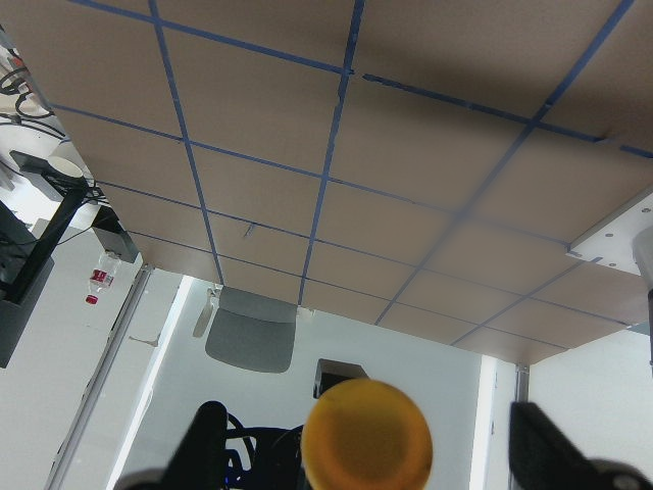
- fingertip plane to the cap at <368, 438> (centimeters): 0.6
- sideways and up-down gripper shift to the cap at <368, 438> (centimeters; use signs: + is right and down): 0.2, 1.1
